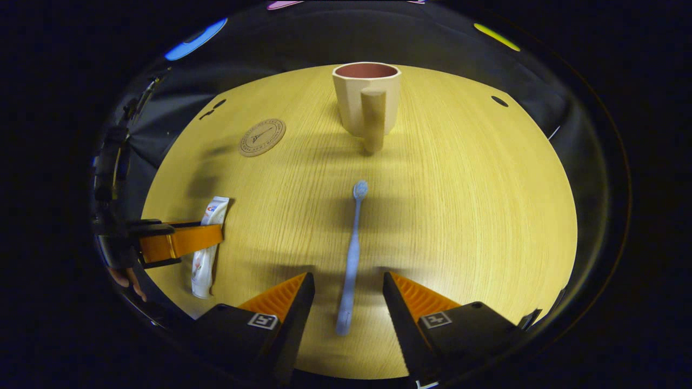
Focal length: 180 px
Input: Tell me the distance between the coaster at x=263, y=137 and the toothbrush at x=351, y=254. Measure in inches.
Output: ~9.5 inches
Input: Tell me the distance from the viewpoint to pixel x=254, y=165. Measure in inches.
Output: ~8.8 inches
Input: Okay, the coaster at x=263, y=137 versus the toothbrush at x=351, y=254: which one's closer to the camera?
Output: the toothbrush
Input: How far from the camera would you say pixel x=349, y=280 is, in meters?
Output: ~0.147 meters
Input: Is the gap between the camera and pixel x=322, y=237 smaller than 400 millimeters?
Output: yes
